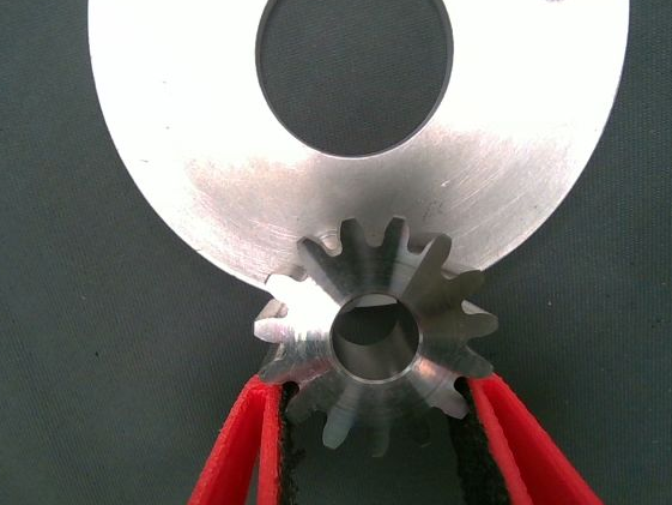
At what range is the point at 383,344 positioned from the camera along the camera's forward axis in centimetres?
9.0

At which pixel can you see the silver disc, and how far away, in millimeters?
(183, 148), 124 millimeters

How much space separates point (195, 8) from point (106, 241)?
70 mm

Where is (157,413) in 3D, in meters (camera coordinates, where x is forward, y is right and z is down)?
(0.151, -0.060, 0.054)

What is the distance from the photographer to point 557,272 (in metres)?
0.140

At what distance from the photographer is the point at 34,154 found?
131 mm

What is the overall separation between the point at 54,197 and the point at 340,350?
0.104 metres

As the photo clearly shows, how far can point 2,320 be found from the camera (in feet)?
0.471

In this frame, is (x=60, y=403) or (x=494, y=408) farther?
(x=60, y=403)

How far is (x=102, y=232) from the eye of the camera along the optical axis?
5.37 inches

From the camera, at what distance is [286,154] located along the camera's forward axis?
0.125 m

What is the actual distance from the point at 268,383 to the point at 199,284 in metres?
0.069

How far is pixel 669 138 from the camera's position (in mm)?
130

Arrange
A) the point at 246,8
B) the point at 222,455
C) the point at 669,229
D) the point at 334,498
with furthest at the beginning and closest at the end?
the point at 334,498 > the point at 669,229 > the point at 246,8 > the point at 222,455

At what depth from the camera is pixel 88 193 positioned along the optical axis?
13.4 cm

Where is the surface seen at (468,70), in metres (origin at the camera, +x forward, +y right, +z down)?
(0.119, 0.034, -0.046)

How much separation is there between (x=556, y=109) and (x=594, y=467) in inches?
4.77
